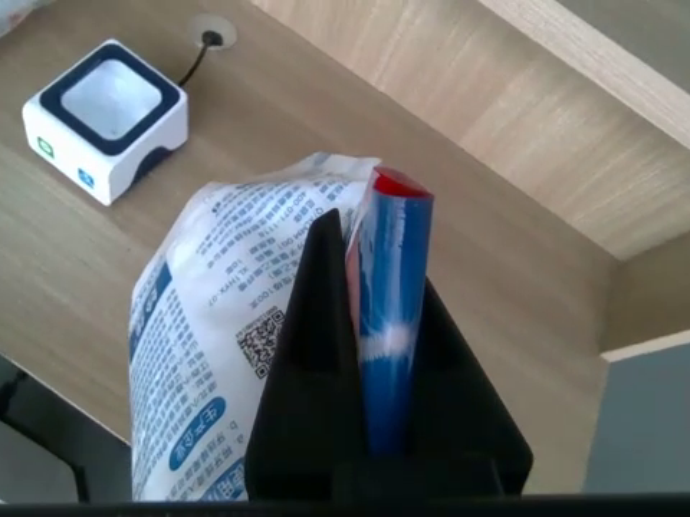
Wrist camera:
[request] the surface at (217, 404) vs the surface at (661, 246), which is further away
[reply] the surface at (661, 246)
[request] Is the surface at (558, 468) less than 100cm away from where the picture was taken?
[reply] yes
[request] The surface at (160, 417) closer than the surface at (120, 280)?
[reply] yes
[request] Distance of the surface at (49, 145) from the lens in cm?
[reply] roughly 38.7cm
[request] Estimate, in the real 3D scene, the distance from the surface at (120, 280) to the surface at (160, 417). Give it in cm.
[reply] roughly 31.3cm
